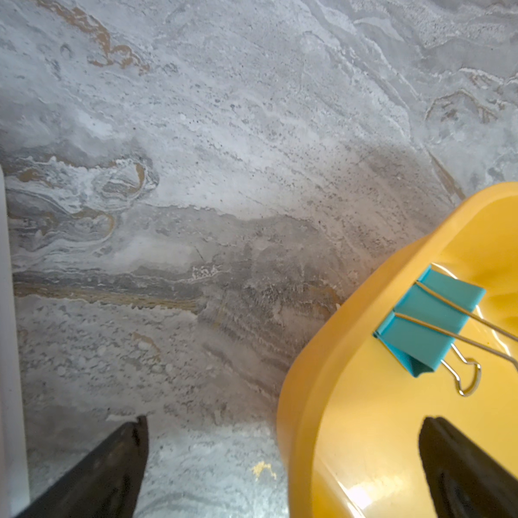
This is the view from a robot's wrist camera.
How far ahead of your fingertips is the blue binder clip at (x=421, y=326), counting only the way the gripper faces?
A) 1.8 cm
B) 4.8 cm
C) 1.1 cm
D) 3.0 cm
B
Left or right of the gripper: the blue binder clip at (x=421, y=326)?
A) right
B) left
A
